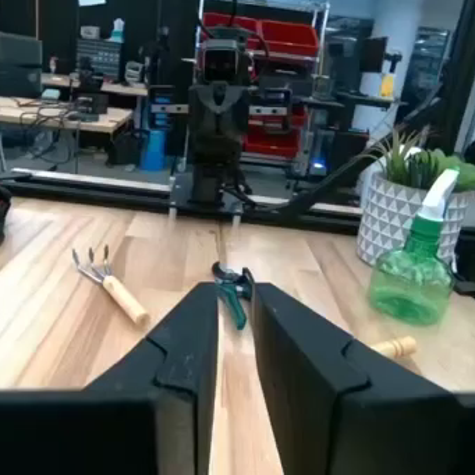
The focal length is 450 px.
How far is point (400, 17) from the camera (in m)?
4.552
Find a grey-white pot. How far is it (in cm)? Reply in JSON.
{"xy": [392, 208], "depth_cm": 61.1}
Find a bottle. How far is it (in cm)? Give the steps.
Position in the image: (410, 287)
Edges: (402, 320), (438, 178)
Apparent size = sqrt((438 - 402)**2 + (320 - 178)**2) = 146 px
Real size ~ 16.4 cm
Distance = focal length * real size / apparent size = 450 * 16.4 / 146 = 50.5 cm
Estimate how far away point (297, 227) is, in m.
0.771
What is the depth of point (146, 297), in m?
0.493
